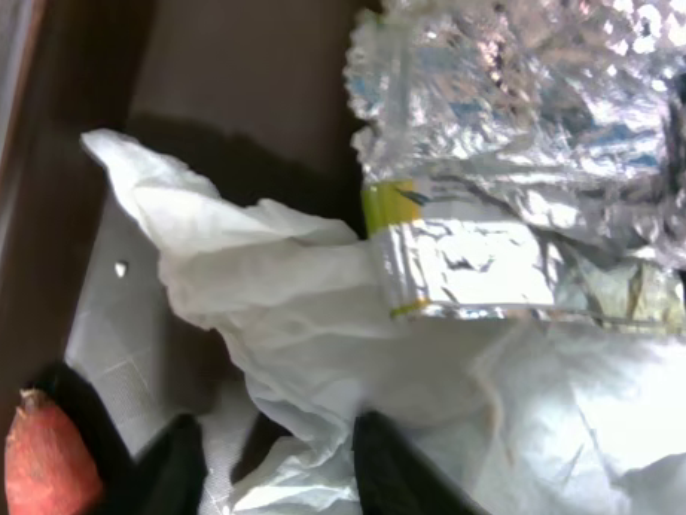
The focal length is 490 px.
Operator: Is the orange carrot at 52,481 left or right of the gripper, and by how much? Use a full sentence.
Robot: In the left-right direction, the orange carrot at 52,481 is displaced from the claw by 4.1 cm left.
